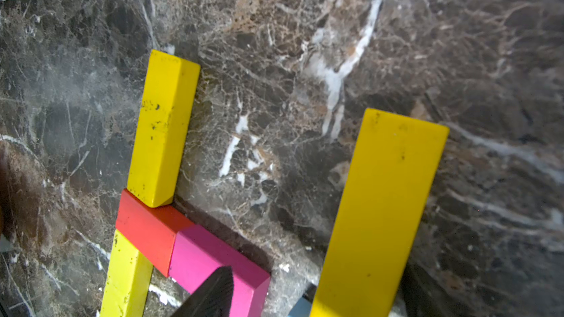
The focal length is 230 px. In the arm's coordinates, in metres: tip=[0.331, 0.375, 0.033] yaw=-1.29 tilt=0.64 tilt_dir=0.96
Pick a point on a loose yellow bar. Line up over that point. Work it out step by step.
Loose yellow bar: at (379, 226)
Where the gripper would land: (318, 272)
Error right in the image ~ 0.025 m
Error up in the image ~ 0.023 m
Image right, in the arm's axes = (cos(yaw), sin(yaw)) = (cos(-1.29), sin(-1.29)) = (0.277, -0.961)
Image up, in the arm's axes = (-sin(yaw), cos(yaw)) = (0.961, 0.277)
Move = error right * image right + error up * image up = 0.025 * (0.277, -0.961) + 0.023 * (0.961, 0.277) = (0.029, -0.018) m
Target = tip + move = (0.331, 0.375) + (0.029, -0.018) = (0.360, 0.357) m
Distance to move = sqrt(0.029**2 + (-0.018)**2) = 0.034 m
Lined up already (within 0.02 m)? 0.034 >= 0.02, so no
